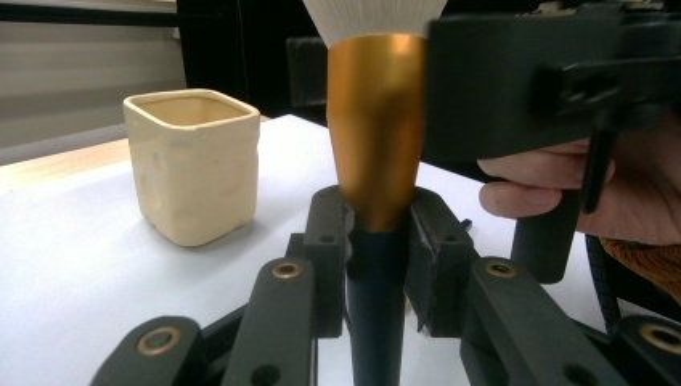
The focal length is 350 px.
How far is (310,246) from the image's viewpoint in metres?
0.067

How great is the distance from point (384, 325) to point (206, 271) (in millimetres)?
220

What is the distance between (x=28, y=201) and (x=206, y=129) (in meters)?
0.203

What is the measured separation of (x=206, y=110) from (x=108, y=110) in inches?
54.52

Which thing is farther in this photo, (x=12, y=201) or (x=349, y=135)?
(x=12, y=201)

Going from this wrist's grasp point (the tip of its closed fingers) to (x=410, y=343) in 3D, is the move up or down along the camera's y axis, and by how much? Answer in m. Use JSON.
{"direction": "down", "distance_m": 0.098}

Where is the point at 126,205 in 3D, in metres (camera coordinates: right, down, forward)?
(-0.202, 0.011, 0.326)

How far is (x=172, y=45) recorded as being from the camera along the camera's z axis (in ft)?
5.034

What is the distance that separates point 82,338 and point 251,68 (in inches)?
49.61

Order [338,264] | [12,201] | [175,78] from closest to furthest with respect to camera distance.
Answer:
[338,264], [12,201], [175,78]

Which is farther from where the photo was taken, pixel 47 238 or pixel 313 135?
pixel 313 135

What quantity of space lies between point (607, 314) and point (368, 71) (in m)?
0.338

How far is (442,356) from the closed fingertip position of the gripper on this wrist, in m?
0.174

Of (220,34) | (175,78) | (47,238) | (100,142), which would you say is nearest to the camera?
(47,238)

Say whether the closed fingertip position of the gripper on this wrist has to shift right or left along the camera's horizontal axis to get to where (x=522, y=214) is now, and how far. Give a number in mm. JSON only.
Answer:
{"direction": "right", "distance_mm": 74}

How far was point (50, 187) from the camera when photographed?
0.332m

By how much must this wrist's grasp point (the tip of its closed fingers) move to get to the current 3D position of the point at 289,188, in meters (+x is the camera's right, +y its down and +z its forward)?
(-0.068, -0.013, 0.287)

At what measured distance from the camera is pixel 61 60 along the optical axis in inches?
47.62

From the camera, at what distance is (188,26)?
1.163 metres

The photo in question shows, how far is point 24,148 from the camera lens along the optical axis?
4.015 ft

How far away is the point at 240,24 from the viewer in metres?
1.243

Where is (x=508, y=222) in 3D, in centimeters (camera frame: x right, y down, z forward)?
(19.7, 3.4, 41.0)

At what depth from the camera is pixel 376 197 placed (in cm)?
7.7

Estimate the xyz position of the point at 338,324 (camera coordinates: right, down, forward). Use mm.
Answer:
(-1, 26, 70)

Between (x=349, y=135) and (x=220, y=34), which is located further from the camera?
(x=220, y=34)

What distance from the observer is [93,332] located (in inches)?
8.39

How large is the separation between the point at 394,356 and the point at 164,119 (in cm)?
28.0
